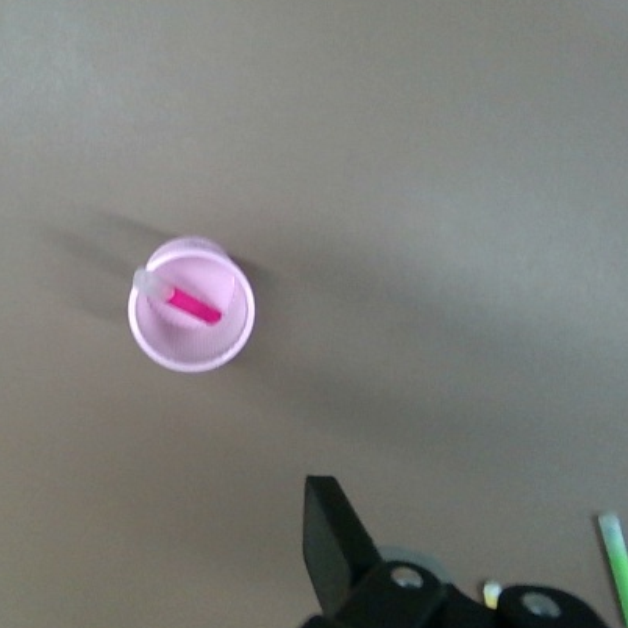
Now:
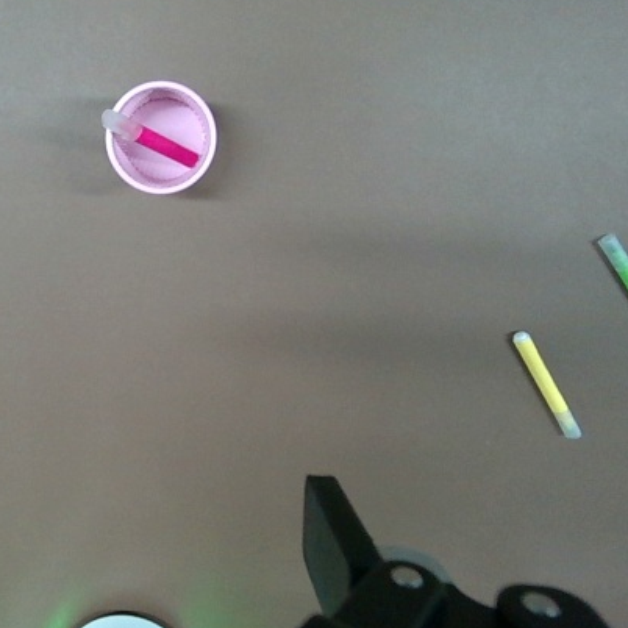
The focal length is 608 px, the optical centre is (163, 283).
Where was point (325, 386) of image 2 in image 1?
[278, 579]
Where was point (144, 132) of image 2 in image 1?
[176, 294]
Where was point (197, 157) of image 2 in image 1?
[220, 316]
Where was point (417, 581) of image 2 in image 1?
on the gripper
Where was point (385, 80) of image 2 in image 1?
[438, 295]
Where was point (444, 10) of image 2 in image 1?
[521, 244]
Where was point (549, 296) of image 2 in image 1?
[532, 555]
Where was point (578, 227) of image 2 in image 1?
[584, 492]
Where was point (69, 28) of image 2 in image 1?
[124, 137]
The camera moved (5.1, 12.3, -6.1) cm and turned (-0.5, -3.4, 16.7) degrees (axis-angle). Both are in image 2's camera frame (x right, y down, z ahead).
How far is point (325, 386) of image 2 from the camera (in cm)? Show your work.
In image 1: (278, 579)
Lens distortion: small
Without the rotation = (278, 579) rotated by (0.5, 3.4, -16.7) degrees = (396, 526)
Disparity in y = 526 - 386 = 140 px
Pixels from centre = 526 - 283 = 243 px
Depth = (focal length × move down - pixels from centre × move ahead) / disparity = (608 × 12.3 - 243 × (-6.1)) / 140 = (7478.4 - (-1482.3)) / 140 = 8960.7 / 140 = 64.0 cm
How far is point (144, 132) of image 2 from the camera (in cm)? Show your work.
In image 1: (176, 294)
Lens distortion: small
Without the rotation = (176, 294) rotated by (0.5, 3.4, -16.7) degrees = (214, 279)
Disparity in y = 279 - 132 = 147 px
Pixels from centre = 279 - 283 = -4 px
Depth = (focal length × move down - pixels from centre × move ahead) / disparity = (608 × 12.3 - (-4) × (-6.1)) / 147 = (7478.4 - 24.4) / 147 = 7454 / 147 = 50.7 cm
